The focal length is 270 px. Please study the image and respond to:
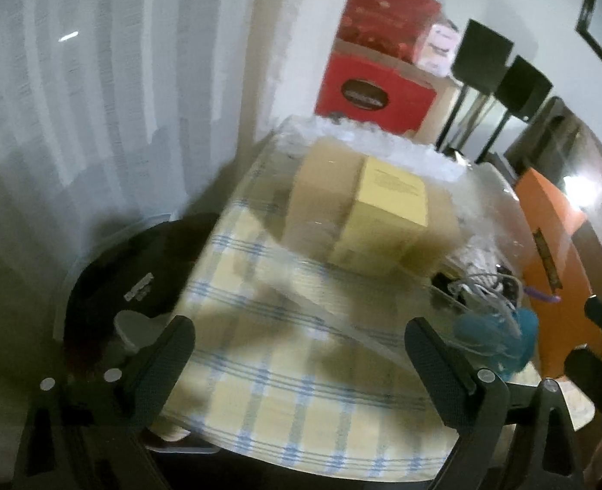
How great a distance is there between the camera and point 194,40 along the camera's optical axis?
22.1 cm

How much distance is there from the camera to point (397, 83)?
0.501m

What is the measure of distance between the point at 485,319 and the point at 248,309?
0.199 m

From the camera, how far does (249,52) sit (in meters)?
0.264

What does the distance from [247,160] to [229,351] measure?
0.326m

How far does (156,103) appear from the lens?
0.256m

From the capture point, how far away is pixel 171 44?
20.9cm

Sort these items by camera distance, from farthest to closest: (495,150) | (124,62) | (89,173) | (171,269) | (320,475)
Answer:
1. (495,150)
2. (171,269)
3. (89,173)
4. (124,62)
5. (320,475)

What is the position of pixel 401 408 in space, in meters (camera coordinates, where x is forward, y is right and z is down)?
(0.152, 0.071, 0.114)

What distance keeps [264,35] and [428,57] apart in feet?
1.773

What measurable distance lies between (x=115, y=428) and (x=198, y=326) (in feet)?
0.417

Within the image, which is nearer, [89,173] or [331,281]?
[331,281]

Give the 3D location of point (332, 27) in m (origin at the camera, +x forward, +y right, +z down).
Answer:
(0.358, 0.056, -0.387)

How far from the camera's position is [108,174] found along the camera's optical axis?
263mm

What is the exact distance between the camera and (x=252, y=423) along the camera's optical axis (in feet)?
0.443

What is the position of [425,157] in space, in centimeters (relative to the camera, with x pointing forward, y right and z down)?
(23.4, 12.3, -8.7)

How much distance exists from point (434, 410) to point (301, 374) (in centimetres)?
10.6

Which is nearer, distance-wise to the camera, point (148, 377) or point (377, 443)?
point (148, 377)

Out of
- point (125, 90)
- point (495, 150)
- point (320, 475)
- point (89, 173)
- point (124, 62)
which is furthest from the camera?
point (495, 150)

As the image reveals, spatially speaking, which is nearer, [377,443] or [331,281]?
[377,443]

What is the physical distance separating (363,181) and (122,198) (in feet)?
1.034

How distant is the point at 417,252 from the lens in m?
0.187

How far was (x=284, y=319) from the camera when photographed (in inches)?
7.17
